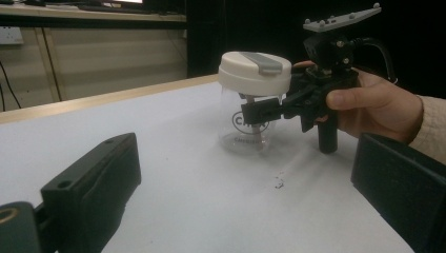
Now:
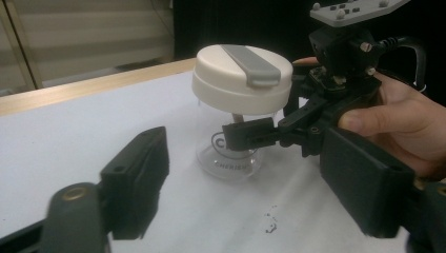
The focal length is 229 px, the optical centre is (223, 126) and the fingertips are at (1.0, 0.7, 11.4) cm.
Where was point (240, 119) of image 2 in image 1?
[253, 101]
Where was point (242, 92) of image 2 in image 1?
[255, 78]
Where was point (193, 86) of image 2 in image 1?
[218, 79]
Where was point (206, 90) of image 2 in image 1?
[229, 79]
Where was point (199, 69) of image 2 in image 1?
[224, 64]
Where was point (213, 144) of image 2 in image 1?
[233, 122]
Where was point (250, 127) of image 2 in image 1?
[262, 104]
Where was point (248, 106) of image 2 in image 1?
[260, 88]
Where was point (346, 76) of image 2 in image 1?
[331, 68]
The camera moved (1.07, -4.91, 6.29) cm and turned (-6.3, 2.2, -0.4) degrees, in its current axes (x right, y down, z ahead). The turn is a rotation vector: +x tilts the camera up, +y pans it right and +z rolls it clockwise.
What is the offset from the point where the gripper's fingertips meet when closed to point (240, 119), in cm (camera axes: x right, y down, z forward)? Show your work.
In image 1: (253, 101)
Lens distortion: small
Without the rotation = (253, 101) rotated by (6.3, -2.2, 0.4) degrees = (245, 75)
Parallax in y = 75 − 119 = -44 px
Pixels from centre = 75 − 126 = -51 px
Depth = (focal length × move down − pixels from centre × move ahead) ÷ parallax = (229 × (-4.91) − (-51) × 6.29) ÷ (-44) = (-1124.39 − (-320.79)) ÷ (-44) = -803.6 ÷ (-44) = 18.3 cm
Right of the camera = (x − centre x) × depth ÷ focal length = (240 − 223) × 18.3 ÷ 229 = 1.4 cm
Down from the camera = (y − centre y) × depth ÷ focal length = (119 − 126) × 18.3 ÷ 229 = -0.6 cm
Offset = (right, down, depth) − fingertips = (1.4, -0.6, 18.3) − (1.0, 0.7, 11.4) = (0.4, -1.3, 6.9) cm
If I closed now, would that point be between the fingertips? no
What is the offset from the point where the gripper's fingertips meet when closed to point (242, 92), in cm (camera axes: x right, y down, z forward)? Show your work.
In image 1: (255, 78)
Lens distortion: small
Without the rotation = (255, 78) rotated by (6.3, -2.2, 0.4) degrees = (247, 51)
Parallax in y = 51 − 92 = -41 px
Pixels from centre = 51 − 126 = -75 px
Depth = (focal length × move down − pixels from centre × move ahead) ÷ parallax = (229 × (-4.91) − (-75) × 6.29) ÷ (-41) = (-1124.39 − (-471.75)) ÷ (-41) = -652.64 ÷ (-41) = 15.9 cm
Right of the camera = (x − centre x) × depth ÷ focal length = (242 − 223) × 15.9 ÷ 229 = 1.3 cm
Down from the camera = (y − centre y) × depth ÷ focal length = (92 − 126) × 15.9 ÷ 229 = -2.4 cm
Offset = (right, down, depth) − fingertips = (1.3, -2.4, 15.9) − (1.0, 0.7, 11.4) = (0.3, -3.1, 4.5) cm
If I closed now, would that point be between the fingertips? no
